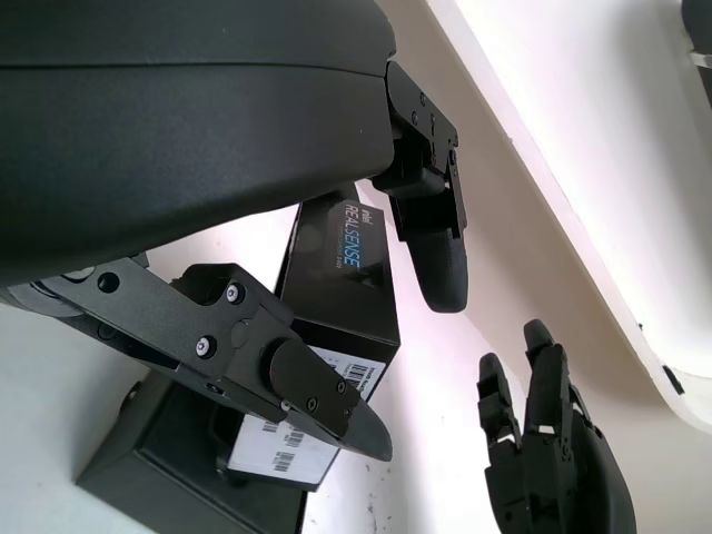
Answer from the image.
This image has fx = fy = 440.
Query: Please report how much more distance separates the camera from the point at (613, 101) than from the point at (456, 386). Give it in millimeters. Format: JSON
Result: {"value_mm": 116}
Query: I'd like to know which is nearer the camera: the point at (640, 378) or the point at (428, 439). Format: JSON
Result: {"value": "point at (428, 439)"}
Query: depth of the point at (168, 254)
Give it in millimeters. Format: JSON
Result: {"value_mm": 273}
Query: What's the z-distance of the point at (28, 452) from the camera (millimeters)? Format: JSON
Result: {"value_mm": 157}
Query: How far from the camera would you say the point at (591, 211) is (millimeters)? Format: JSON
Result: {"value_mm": 824}
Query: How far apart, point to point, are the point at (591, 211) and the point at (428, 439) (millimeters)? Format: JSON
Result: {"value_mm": 596}
